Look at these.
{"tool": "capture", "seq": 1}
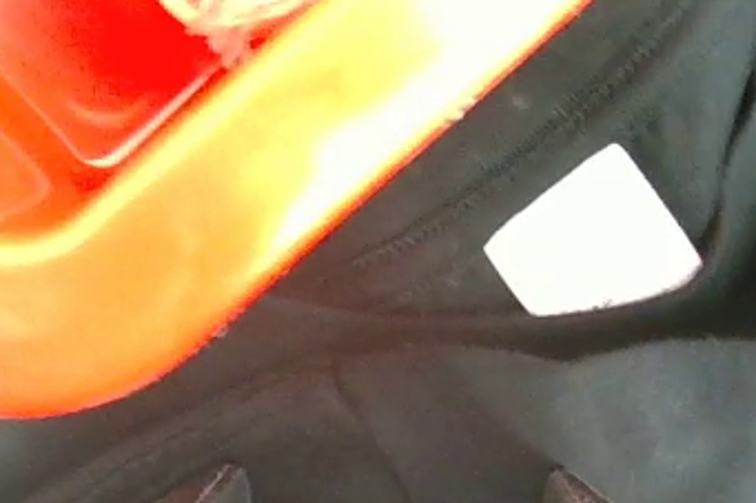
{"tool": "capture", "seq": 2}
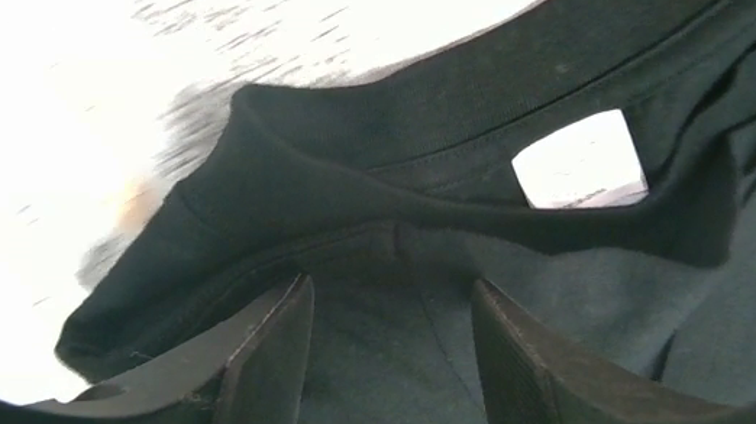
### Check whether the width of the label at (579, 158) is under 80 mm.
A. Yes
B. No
A

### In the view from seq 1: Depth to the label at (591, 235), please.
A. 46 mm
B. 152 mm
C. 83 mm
B

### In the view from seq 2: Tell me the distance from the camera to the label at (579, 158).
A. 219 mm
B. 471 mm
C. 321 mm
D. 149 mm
D

